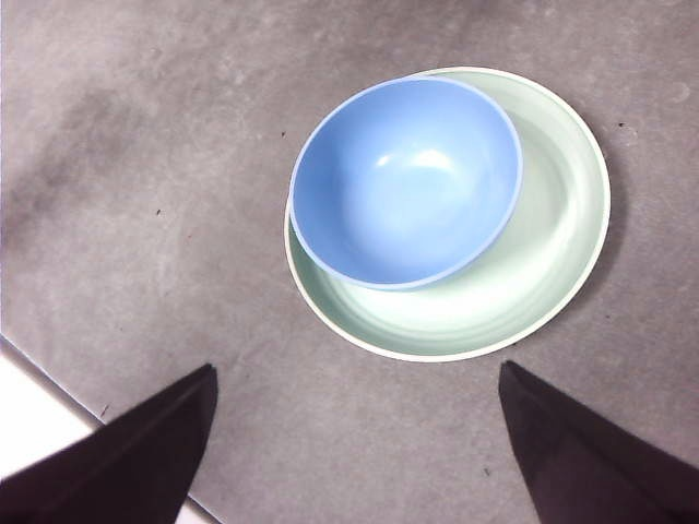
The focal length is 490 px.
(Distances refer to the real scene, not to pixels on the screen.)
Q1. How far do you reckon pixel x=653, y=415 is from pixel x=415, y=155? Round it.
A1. around 21 cm

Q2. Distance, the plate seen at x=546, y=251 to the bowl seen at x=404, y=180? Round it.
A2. around 11 cm

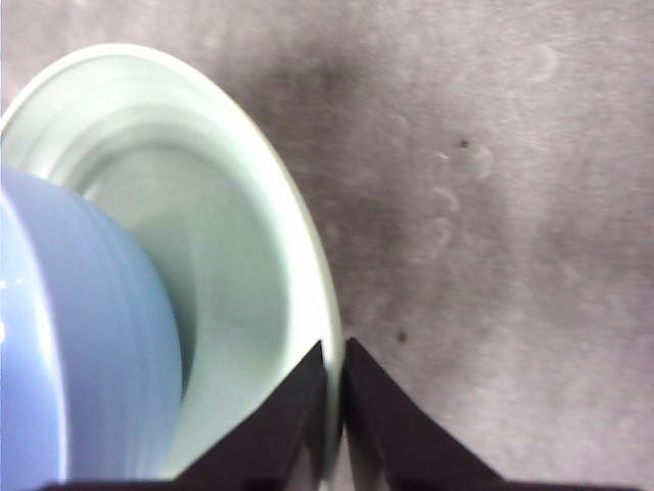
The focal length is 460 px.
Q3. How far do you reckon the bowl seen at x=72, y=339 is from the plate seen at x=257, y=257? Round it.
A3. around 6 cm

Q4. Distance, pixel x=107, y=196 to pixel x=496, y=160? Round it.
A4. around 15 cm

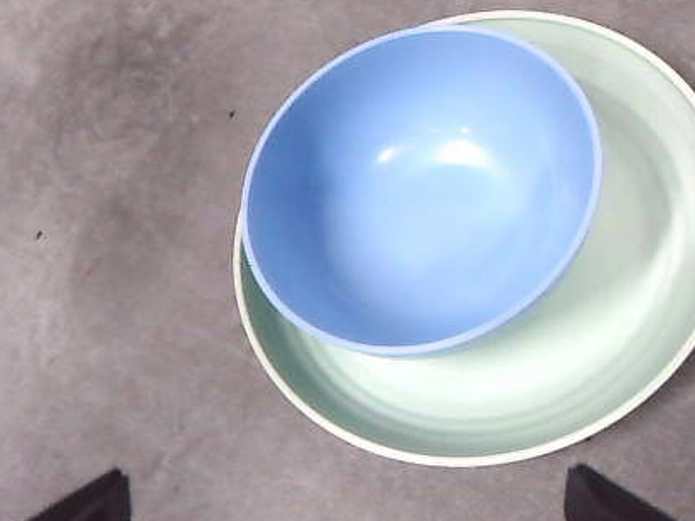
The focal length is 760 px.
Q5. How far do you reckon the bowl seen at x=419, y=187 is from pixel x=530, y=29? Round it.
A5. around 8 cm

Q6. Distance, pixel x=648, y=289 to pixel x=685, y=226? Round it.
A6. around 3 cm

